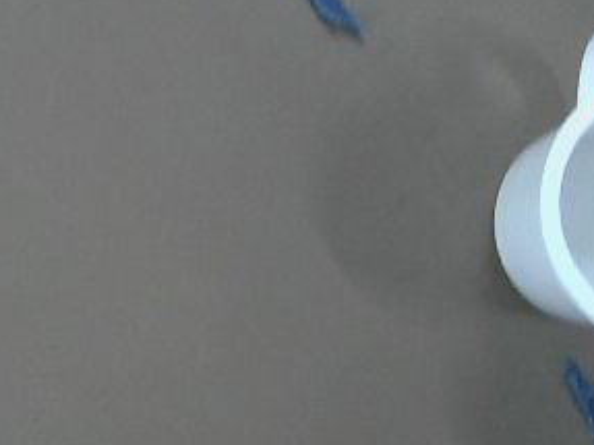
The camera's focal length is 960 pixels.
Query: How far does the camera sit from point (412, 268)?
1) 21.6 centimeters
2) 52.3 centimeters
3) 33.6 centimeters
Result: 3)
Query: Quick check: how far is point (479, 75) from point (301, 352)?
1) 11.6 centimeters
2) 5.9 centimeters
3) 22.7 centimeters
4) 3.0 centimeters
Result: 1)
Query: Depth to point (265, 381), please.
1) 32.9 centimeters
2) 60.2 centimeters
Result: 1)
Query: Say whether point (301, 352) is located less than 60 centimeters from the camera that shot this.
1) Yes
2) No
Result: 1)
